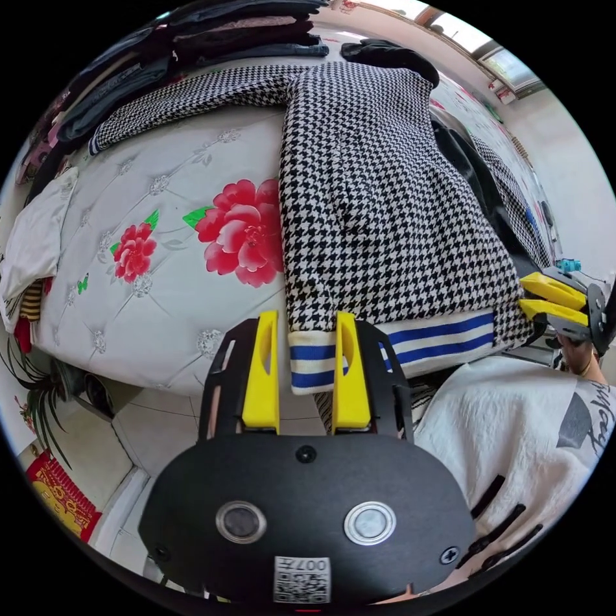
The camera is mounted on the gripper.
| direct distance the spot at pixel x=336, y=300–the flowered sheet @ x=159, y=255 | 23.6 centimetres. |
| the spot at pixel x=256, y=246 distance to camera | 20.8 centimetres. |
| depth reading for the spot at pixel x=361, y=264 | 19.5 centimetres. |
